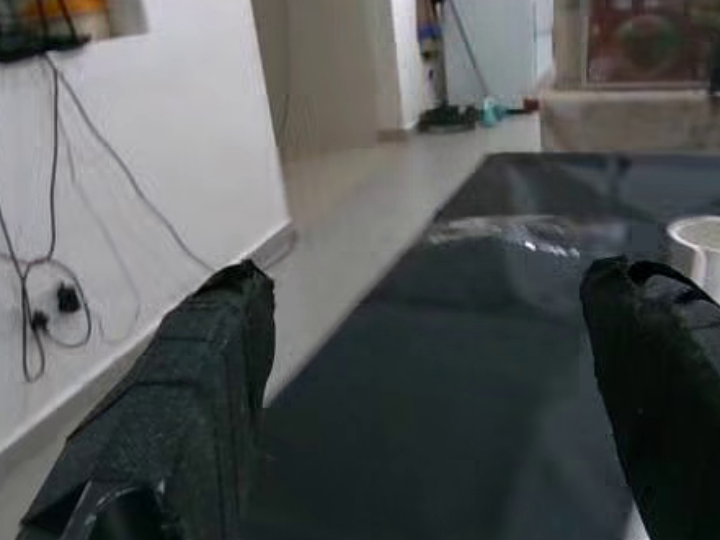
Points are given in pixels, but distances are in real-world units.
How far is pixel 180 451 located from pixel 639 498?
0.059 m

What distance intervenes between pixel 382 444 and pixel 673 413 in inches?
10.14

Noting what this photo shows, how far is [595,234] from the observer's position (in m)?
0.493

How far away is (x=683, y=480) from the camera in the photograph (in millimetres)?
74

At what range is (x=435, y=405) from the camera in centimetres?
34.4

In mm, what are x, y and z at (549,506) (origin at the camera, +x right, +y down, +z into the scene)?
(78, 96, 277)

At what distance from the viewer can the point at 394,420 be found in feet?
1.109

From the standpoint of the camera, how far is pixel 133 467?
0.206 feet

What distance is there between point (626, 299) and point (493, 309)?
333mm

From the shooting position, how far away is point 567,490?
28.3 centimetres

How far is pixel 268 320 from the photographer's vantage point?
10.3 cm

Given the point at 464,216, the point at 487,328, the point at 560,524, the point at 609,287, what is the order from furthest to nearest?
the point at 464,216, the point at 487,328, the point at 560,524, the point at 609,287

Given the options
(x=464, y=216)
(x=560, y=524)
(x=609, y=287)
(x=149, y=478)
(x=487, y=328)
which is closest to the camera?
(x=149, y=478)

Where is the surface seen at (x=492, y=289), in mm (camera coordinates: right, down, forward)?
(88, 13, 440)

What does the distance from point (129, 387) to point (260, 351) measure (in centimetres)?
2.7

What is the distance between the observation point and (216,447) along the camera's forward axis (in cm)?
7.5

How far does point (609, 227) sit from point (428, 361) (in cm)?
21.4

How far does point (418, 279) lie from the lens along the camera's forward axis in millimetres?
466

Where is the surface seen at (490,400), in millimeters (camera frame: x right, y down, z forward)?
(67, 66, 340)

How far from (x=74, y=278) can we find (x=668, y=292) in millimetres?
1508

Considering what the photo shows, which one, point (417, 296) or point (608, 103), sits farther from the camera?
point (608, 103)

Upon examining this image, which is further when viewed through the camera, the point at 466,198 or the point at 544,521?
the point at 466,198

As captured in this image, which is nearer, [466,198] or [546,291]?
[546,291]
